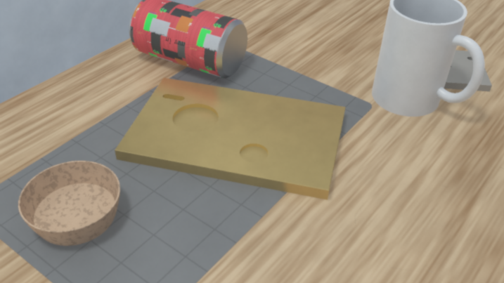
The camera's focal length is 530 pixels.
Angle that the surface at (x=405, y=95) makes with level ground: 90°
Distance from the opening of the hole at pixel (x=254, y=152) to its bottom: 0.4 centimetres
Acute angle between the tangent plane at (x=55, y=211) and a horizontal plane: 0°
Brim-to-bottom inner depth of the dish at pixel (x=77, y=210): 2.1 centimetres
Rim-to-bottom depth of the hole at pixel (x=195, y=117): 0.5 centimetres
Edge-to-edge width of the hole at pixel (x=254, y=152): 2.6 centimetres
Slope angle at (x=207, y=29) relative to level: 32°
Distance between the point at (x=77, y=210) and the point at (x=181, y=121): 13.8 centimetres
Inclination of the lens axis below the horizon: 41°
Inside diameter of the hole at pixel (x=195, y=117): 4.5 centimetres
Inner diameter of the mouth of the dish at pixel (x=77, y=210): 7.7 centimetres
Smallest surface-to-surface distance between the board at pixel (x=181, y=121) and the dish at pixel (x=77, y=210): 3.4 centimetres
